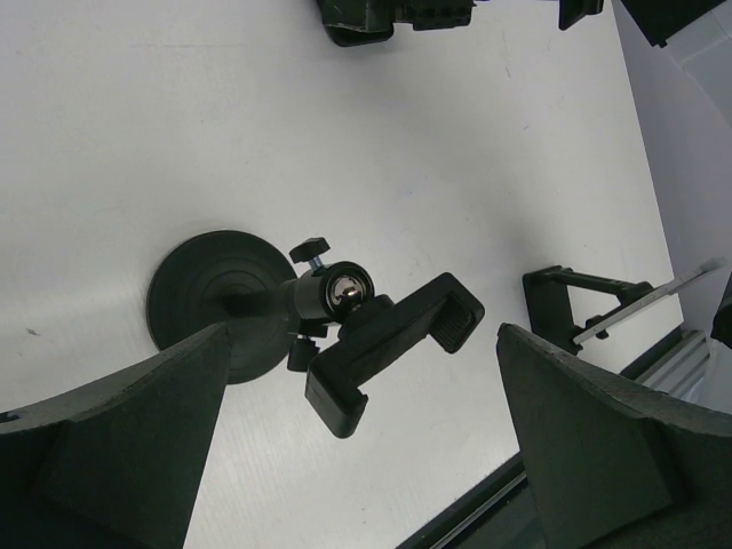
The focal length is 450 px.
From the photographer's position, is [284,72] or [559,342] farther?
[559,342]

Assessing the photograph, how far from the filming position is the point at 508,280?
0.501m

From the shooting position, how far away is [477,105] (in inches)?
19.49

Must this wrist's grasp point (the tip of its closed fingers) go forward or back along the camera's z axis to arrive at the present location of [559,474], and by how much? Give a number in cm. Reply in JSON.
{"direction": "back", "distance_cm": 4.9}

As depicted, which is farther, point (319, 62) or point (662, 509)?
point (319, 62)

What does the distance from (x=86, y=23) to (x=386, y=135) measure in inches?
9.59

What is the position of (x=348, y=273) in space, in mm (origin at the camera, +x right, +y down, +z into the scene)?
(-7, -3, 153)

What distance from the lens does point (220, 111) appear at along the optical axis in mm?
340

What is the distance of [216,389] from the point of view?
13.5 centimetres

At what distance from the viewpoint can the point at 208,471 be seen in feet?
1.041

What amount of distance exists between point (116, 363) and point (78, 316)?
1.49 inches

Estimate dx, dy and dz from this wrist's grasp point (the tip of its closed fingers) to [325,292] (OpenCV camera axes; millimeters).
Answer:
(-13, -14, 0)

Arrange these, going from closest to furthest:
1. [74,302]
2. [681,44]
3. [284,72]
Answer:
[681,44]
[74,302]
[284,72]

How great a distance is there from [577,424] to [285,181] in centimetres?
31.4

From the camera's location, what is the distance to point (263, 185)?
13.96 inches

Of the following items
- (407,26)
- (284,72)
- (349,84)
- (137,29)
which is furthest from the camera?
(407,26)

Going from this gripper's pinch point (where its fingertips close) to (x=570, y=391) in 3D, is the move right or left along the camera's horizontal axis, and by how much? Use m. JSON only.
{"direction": "right", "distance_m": 0.045}

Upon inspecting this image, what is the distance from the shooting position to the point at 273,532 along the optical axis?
34.0 centimetres

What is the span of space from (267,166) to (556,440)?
311 mm

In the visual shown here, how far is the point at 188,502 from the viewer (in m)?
0.114

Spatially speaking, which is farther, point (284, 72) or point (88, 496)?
point (284, 72)

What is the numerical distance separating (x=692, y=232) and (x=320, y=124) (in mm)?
658

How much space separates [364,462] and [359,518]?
1.83 inches

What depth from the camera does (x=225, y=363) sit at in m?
0.144

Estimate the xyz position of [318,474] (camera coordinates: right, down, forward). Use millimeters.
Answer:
(-40, 156, 362)

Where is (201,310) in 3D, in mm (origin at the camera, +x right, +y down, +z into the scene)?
(-116, 20, 313)

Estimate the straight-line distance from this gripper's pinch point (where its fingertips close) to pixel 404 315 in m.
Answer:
0.015
